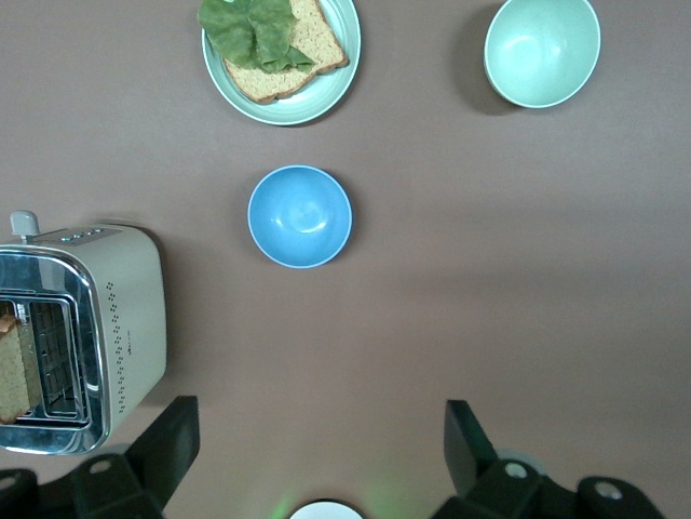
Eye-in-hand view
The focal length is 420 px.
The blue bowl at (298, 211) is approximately 13.5 cm in width.
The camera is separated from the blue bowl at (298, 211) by 58.4 cm.
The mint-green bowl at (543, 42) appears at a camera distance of 52.6 cm.
